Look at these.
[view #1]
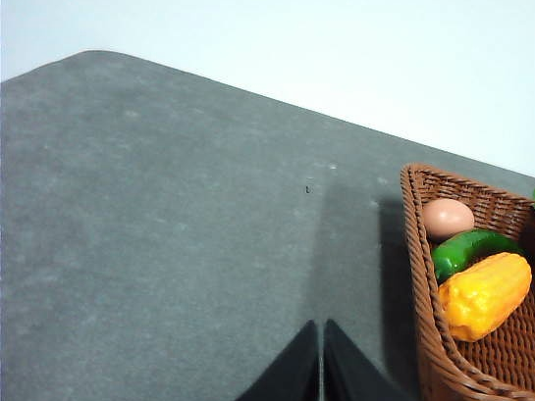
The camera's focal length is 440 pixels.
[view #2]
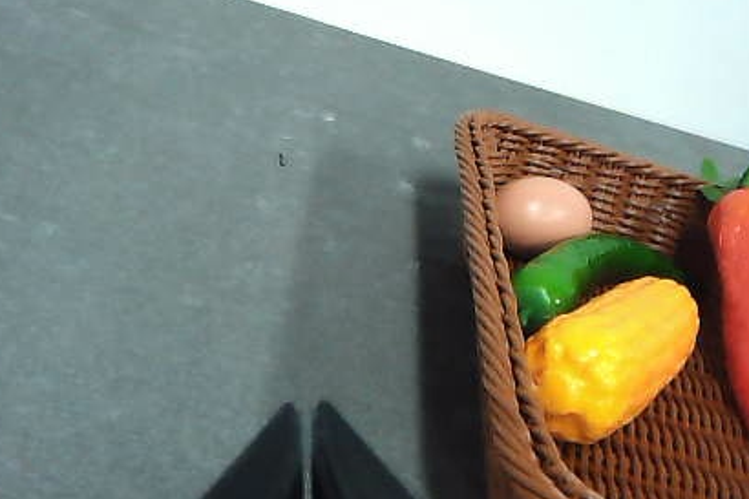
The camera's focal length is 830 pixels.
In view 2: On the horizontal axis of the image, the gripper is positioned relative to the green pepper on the left.
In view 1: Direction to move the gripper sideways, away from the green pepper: left.
